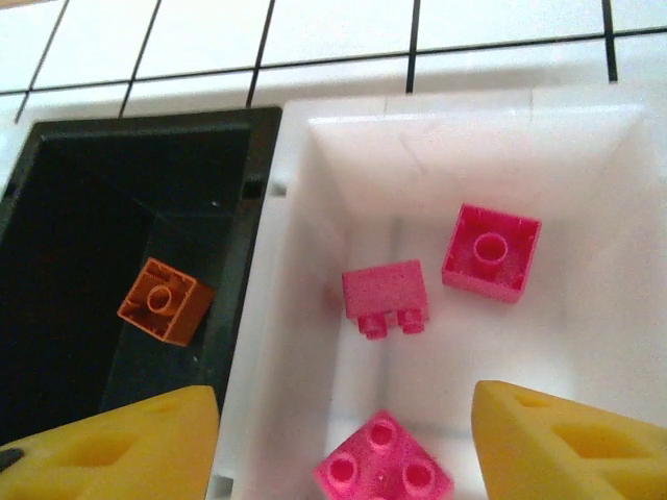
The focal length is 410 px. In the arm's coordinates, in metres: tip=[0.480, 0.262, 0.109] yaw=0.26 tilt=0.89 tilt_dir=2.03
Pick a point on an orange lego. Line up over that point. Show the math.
Orange lego: at (165, 304)
Going straight down, the gripper lands at: (386, 414)
Gap right in the picture ~ -0.108 m
Gap up in the picture ~ 0.054 m
Picture right, in the arm's axes = (cos(yaw), sin(yaw)) = (cos(0.26), sin(0.26)) = (0.966, 0.257)
Picture up, in the arm's axes = (-sin(yaw), cos(yaw)) = (-0.257, 0.966)
Move = gap right * picture right + gap up * picture up = -0.108 * (0.966, 0.257) + 0.054 * (-0.257, 0.966) = (-0.118, 0.024) m
New position = tip + move = (0.480, 0.262) + (-0.118, 0.024) = (0.362, 0.286) m
Distance to move = sqrt((-0.118)**2 + 0.024**2) = 0.120 m
Lined up before the move (within 0.02 m)? 0.120 >= 0.02, so no
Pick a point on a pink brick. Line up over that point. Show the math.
Pink brick: at (487, 263)
Going straight down, the gripper lands at: (386, 414)
Gap right in the picture ~ 0.044 m
Gap up in the picture ~ 0.055 m
Picture right, in the arm's axes = (cos(yaw), sin(yaw)) = (cos(0.26), sin(0.26)) = (0.966, 0.257)
Picture up, in the arm's axes = (-sin(yaw), cos(yaw)) = (-0.257, 0.966)
Move = gap right * picture right + gap up * picture up = 0.044 * (0.966, 0.257) + 0.055 * (-0.257, 0.966) = (0.028, 0.064) m
New position = tip + move = (0.480, 0.262) + (0.028, 0.064) = (0.508, 0.326) m
Distance to move = sqrt(0.028**2 + 0.064**2) = 0.070 m
Lined up before the move (within 0.02 m)? 0.070 >= 0.02, so no
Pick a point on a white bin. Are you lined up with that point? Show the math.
White bin: at (376, 172)
Going straight down, the gripper lands at: (386, 414)
Gap right in the picture ~ 0.006 m (measured in the arm's xy plane; from this camera angle, the point appears left of the landing spot)
Gap up in the picture ~ 0.087 m
Picture right, in the arm's axes = (cos(yaw), sin(yaw)) = (cos(0.26), sin(0.26)) = (0.966, 0.257)
Picture up, in the arm's axes = (-sin(yaw), cos(yaw)) = (-0.257, 0.966)
Move = gap right * picture right + gap up * picture up = 0.006 * (0.966, 0.257) + 0.087 * (-0.257, 0.966) = (-0.017, 0.086) m
New position = tip + move = (0.480, 0.262) + (-0.017, 0.086) = (0.463, 0.348) m
Distance to move = sqrt((-0.017)**2 + 0.086**2) = 0.088 m
Lined up (within 0.02 m)? 0.088 >= 0.02, so no
